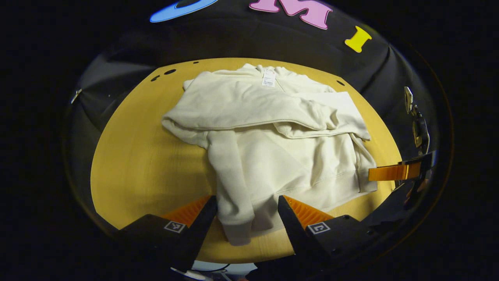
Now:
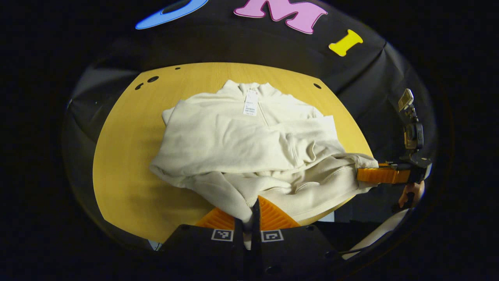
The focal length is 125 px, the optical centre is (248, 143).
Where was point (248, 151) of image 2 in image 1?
[269, 102]
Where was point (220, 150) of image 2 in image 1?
[239, 103]
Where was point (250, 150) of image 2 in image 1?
[270, 101]
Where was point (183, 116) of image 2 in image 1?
[203, 82]
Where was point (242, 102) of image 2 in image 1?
[260, 78]
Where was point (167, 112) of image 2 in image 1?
[187, 81]
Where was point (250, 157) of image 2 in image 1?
[271, 106]
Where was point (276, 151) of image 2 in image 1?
[297, 107]
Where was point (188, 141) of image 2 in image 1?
[207, 98]
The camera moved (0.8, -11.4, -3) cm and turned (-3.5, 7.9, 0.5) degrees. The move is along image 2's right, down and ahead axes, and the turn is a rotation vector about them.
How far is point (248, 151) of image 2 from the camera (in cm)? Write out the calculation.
Same point in image 1: (269, 102)
Lens distortion: too large to triangulate
Depth by eye ≈ 24.6 cm
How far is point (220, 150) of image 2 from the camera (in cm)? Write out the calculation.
Same point in image 1: (239, 103)
Lens distortion: too large to triangulate
Depth by eye ≈ 24.6 cm
